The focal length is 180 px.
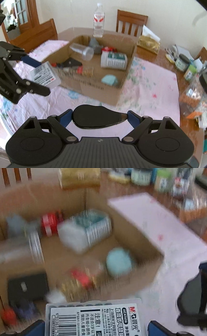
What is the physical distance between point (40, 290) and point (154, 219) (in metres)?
0.334

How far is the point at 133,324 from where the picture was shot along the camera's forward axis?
5.39 inches

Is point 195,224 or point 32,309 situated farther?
point 195,224

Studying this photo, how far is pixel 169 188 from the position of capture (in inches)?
22.46

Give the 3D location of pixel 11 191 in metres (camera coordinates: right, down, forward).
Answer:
(-0.308, -0.217, 0.532)

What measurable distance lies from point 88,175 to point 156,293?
16.85 inches

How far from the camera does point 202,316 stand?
150 mm

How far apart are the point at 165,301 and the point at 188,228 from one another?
24.9 cm

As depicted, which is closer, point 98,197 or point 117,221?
point 117,221

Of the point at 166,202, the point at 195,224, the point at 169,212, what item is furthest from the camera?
the point at 166,202

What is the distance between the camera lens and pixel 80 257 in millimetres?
316

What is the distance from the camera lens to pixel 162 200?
0.541 meters

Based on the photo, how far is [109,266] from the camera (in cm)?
29.1

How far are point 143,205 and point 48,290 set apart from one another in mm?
367

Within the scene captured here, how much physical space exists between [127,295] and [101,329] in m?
0.146

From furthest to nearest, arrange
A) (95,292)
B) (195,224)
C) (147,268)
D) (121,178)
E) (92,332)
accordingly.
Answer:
(121,178)
(195,224)
(147,268)
(95,292)
(92,332)

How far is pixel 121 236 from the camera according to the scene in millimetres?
338

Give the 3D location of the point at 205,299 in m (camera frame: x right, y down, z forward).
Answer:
(0.127, 0.054, 0.191)

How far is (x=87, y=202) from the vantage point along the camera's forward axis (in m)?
0.412

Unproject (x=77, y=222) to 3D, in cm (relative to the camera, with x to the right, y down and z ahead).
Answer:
(-4.6, -5.3, 31.6)

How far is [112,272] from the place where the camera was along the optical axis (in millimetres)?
286

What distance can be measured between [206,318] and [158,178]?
20.75 inches
